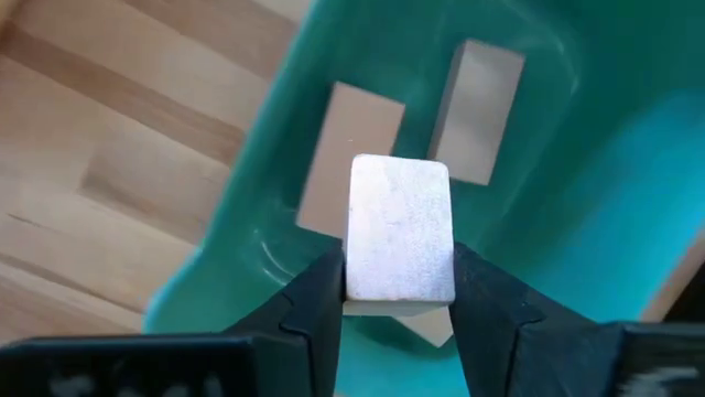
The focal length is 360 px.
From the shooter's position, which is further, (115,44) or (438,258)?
(115,44)

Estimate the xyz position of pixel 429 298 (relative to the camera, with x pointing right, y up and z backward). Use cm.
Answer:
(1.8, -2.5, -9.2)

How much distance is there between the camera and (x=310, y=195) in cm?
14.8

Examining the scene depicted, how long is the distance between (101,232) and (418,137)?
0.526 feet

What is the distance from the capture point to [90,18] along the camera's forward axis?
15.1 cm

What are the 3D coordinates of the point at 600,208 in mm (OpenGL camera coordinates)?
(101, -4, -148)

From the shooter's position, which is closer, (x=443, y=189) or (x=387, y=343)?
(x=443, y=189)

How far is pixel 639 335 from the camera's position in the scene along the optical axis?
0.04m

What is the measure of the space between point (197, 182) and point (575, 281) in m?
0.17

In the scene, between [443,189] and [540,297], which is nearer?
[540,297]

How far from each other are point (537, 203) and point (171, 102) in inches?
7.13

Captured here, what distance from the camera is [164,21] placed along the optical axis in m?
0.15

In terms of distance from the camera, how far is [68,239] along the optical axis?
170 mm

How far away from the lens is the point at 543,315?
0.06 metres

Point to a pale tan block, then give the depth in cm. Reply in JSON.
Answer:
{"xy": [399, 226], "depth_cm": 10.0}

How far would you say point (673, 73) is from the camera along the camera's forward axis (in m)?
0.14

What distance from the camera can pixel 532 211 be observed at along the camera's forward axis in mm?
178
